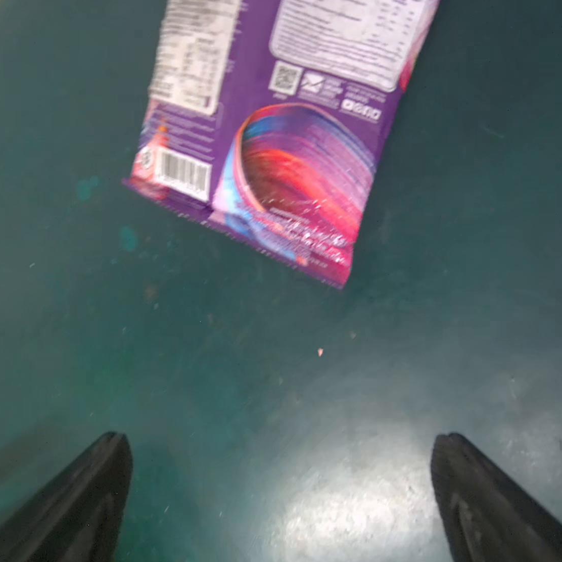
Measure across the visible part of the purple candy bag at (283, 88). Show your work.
Real size ≈ 12.4 cm
Edge pixels: (158, 47), (391, 125)
Apparent size = sqrt((391 - 158)^2 + (125 - 47)^2) = 246 px
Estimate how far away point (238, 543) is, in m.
0.222
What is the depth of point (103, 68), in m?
0.211
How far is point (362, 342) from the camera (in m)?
0.182
